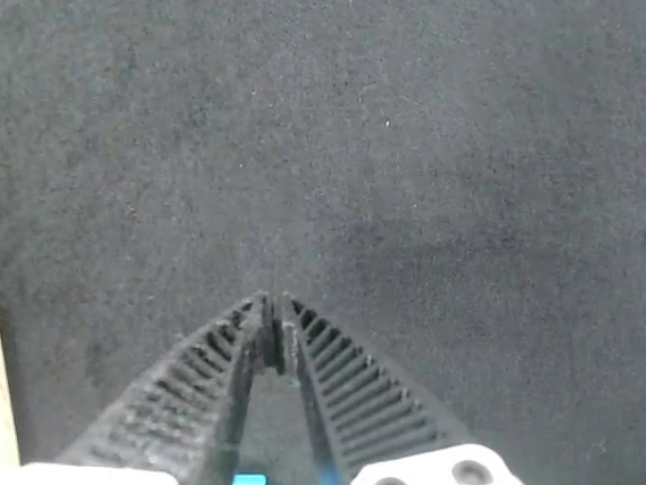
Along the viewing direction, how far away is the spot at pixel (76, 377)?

16.8 centimetres.

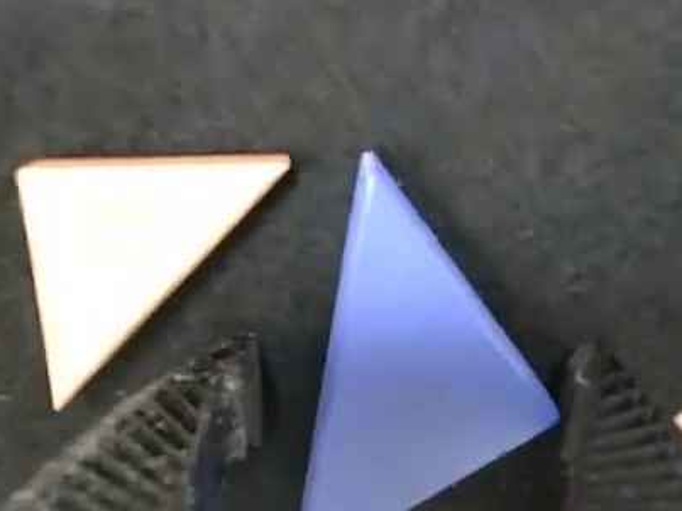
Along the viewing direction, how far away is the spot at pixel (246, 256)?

10.9 centimetres.

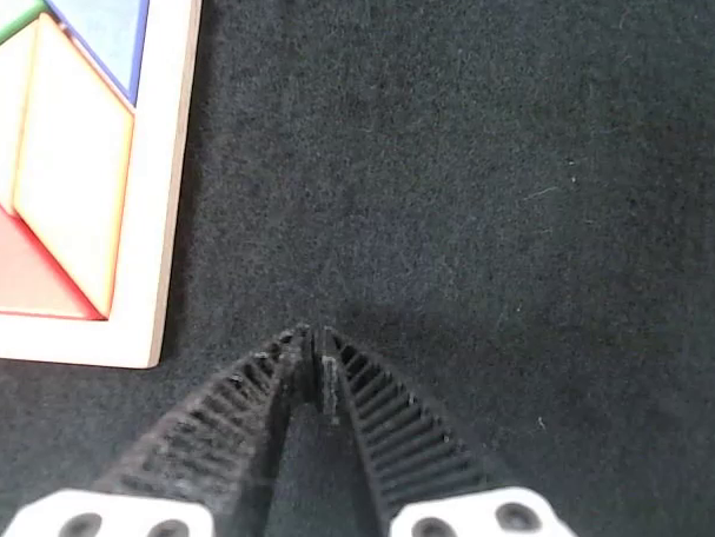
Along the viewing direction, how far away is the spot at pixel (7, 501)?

12.9 centimetres.

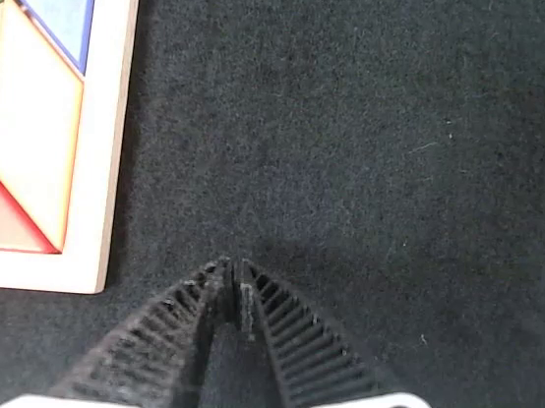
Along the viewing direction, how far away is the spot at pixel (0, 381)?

12.8 centimetres.

